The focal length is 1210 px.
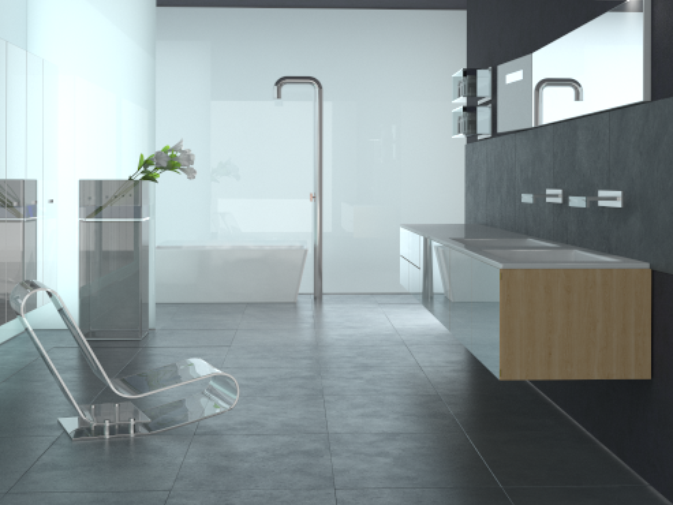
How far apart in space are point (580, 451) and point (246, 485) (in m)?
1.91

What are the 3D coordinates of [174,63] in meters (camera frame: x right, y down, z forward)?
(-2.13, -2.48, 15.82)

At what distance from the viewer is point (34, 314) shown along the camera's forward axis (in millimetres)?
12123

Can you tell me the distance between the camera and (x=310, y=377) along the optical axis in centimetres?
919

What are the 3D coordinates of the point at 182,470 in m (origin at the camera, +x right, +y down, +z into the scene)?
(-0.78, 1.10, 6.26)

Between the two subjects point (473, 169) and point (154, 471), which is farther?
point (473, 169)

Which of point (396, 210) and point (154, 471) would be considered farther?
point (396, 210)

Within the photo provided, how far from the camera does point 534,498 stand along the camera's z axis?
568 centimetres

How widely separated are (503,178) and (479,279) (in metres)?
3.63

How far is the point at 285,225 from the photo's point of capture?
16.0 metres

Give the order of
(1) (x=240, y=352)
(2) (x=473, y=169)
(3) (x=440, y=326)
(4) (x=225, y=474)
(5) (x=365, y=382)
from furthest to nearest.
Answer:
(3) (x=440, y=326) > (2) (x=473, y=169) > (1) (x=240, y=352) > (5) (x=365, y=382) > (4) (x=225, y=474)

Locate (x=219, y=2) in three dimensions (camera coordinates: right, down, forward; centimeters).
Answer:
(-151, -322, 1542)

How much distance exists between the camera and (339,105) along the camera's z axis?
52.3ft

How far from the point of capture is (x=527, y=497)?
5709 millimetres

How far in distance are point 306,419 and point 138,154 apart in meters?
5.24

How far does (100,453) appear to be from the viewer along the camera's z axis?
21.8 ft

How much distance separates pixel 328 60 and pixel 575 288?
10.5 meters

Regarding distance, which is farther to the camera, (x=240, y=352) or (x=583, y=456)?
(x=240, y=352)

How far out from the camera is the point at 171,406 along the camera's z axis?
7.68 metres

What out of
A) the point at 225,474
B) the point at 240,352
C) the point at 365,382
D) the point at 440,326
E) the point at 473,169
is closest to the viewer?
the point at 225,474

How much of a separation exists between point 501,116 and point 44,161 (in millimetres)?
4234

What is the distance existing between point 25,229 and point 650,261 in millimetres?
6061

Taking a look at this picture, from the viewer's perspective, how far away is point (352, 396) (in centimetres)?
838
